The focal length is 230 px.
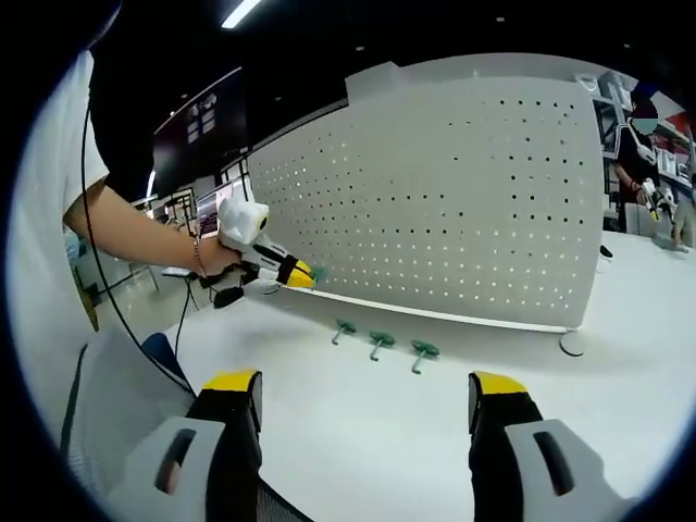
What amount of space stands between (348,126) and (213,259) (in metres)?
0.311

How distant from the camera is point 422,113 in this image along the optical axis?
0.263 meters

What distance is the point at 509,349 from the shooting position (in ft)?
0.875

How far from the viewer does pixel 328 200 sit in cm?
41.5

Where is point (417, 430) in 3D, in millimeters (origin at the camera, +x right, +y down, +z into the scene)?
(59, 173, 194)

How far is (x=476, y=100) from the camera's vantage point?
21.4cm

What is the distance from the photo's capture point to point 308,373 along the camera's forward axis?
11.88 inches

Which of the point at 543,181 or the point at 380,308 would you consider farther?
the point at 380,308

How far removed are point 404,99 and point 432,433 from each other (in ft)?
1.396

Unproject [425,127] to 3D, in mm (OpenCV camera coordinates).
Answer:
(90, -195, 270)

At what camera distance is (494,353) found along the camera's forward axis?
26.9cm

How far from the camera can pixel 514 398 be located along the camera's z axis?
0.061 m

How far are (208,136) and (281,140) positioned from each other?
463 mm

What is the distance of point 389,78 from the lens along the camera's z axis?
2.193m

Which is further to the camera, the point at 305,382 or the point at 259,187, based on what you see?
the point at 259,187

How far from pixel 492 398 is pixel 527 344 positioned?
0.290m

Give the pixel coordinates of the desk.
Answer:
(609, 359)

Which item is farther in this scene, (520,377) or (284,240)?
(284,240)
